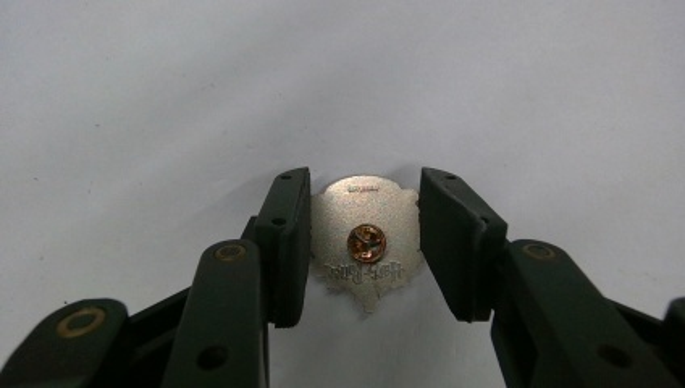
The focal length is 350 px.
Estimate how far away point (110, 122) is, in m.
0.114
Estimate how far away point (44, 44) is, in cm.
11.4
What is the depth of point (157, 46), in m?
0.114
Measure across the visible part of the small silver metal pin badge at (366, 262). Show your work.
Actual size ≈ 4.3 cm
Opposite edges: (366, 175), (366, 311)
Apparent size = 311 - 175 = 136 px
